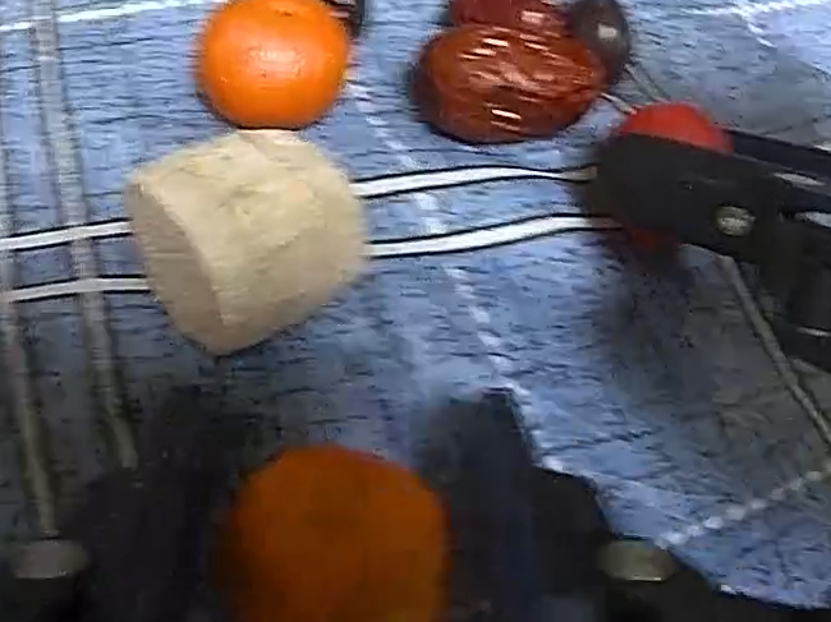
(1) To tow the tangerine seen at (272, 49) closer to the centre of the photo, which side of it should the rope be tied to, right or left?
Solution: Right.
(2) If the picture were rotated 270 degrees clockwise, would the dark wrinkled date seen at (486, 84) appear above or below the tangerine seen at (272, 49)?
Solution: Above.
